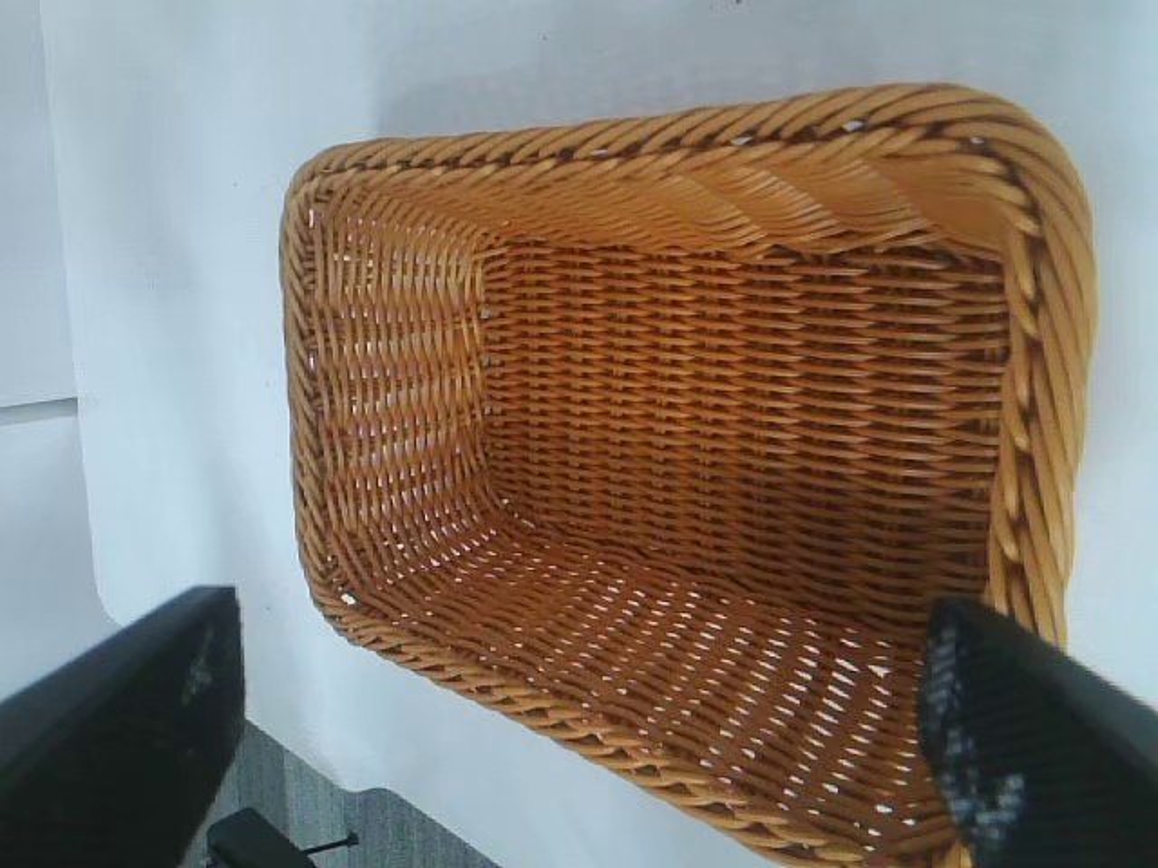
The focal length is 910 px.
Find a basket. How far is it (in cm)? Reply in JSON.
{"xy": [670, 398], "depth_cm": 34.1}
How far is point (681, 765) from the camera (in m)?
0.260
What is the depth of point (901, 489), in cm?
28.7
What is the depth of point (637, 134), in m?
0.240
